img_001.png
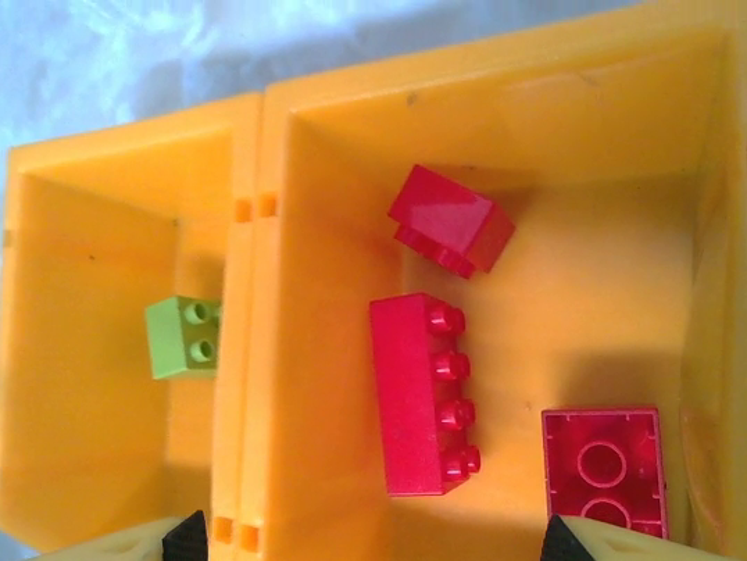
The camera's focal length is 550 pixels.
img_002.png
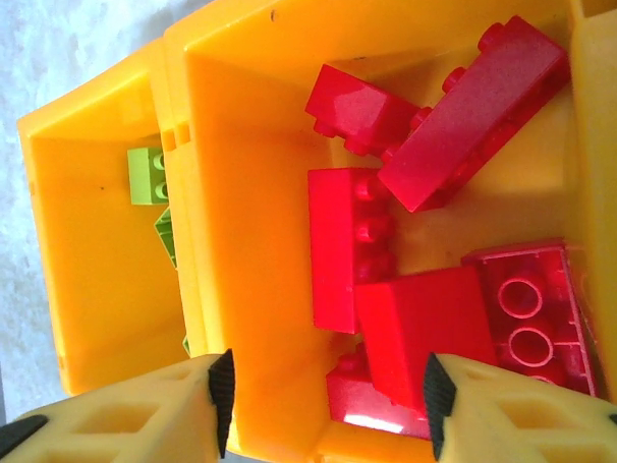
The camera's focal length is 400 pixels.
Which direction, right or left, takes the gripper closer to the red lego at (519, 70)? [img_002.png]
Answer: right
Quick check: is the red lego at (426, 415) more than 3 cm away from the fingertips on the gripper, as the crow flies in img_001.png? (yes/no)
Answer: yes
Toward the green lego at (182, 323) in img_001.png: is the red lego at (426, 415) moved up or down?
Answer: up
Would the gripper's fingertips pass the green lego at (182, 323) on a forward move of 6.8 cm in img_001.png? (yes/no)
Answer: no
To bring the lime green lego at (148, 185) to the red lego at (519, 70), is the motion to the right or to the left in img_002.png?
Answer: right
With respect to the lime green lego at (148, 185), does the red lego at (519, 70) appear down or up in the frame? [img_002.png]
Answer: up
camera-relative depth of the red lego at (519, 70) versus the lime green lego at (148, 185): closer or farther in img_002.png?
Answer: closer
